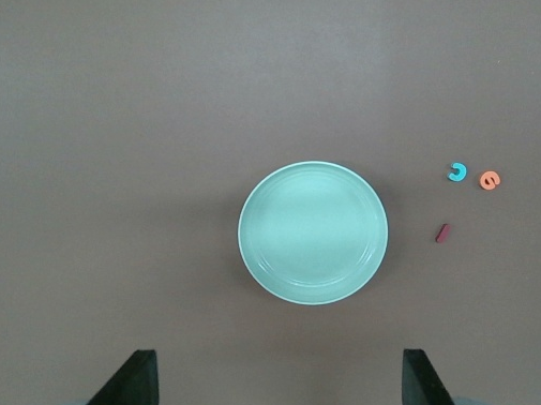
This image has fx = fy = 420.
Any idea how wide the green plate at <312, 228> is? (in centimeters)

19.6

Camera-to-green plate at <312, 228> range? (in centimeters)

56.7

